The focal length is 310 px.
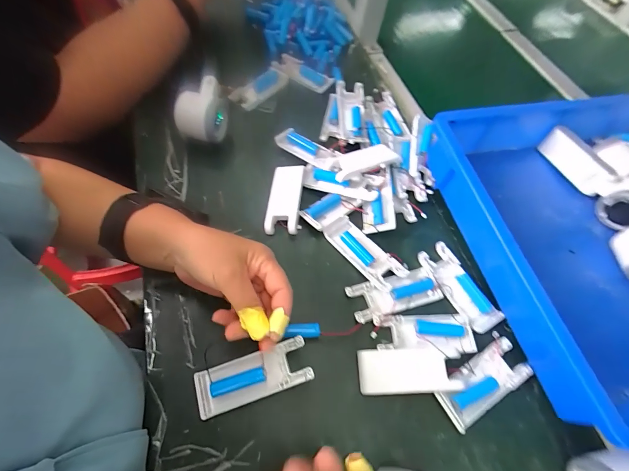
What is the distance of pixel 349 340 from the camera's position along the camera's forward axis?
0.33 meters

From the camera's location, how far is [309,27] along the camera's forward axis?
546mm

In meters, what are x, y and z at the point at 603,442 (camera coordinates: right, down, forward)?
(0.269, 0.193, 0.287)

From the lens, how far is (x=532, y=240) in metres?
0.41

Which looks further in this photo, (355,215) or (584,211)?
(584,211)

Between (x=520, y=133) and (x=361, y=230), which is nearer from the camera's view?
(x=361, y=230)

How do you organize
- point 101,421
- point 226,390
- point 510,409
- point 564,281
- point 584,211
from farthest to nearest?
point 584,211 > point 564,281 > point 510,409 > point 226,390 > point 101,421

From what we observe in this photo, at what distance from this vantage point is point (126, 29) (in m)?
0.43

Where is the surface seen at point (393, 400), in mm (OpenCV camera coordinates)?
(78, 163, 304)

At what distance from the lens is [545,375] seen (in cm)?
31.2

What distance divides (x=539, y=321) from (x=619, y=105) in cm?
37.8

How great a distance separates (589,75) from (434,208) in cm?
70.4

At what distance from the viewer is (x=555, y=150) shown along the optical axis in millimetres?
447

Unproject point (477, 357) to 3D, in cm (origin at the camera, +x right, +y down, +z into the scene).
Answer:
(17.2, 12.9, 32.5)

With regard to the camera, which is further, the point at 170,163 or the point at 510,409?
the point at 170,163

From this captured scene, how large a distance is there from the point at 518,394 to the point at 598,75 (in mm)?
842

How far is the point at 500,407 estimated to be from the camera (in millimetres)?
308

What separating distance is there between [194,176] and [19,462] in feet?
1.05

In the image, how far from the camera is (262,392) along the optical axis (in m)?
0.28

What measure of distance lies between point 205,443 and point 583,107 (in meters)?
0.63

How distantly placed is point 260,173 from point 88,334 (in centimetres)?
27.2

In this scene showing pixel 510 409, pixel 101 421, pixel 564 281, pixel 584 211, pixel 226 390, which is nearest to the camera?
pixel 101 421

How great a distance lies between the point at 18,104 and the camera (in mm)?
357
